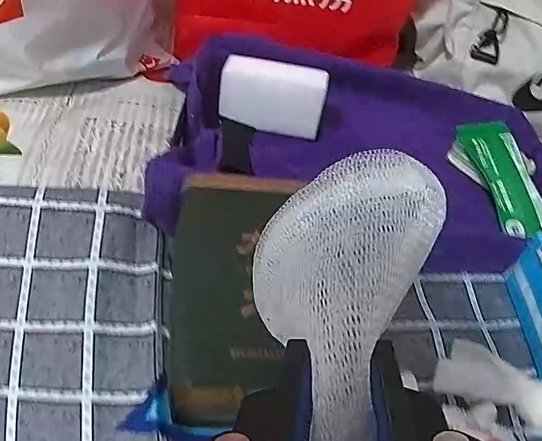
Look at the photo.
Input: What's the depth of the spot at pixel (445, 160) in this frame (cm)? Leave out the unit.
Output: 40
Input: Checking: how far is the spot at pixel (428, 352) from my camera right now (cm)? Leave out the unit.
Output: 27
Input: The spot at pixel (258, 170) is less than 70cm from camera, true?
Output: yes
